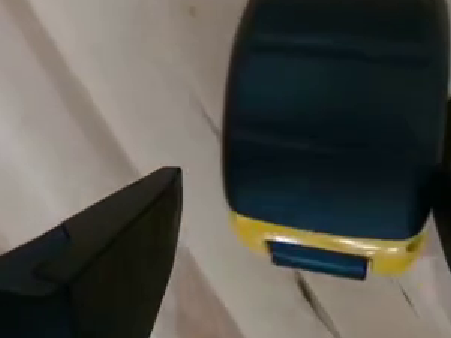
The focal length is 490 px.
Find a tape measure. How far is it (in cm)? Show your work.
Position in the image: (336, 112)
Edges: (225, 102), (442, 130)
Size in the image = √((442 - 225)² + (130 - 102)²) = 219 px
Real size ≈ 4.6 cm
Depth = focal length · real size / size in the image = 490 · 4.6 / 219 = 10.3 cm
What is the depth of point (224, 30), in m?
0.176
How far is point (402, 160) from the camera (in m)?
0.098
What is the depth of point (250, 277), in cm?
20.7
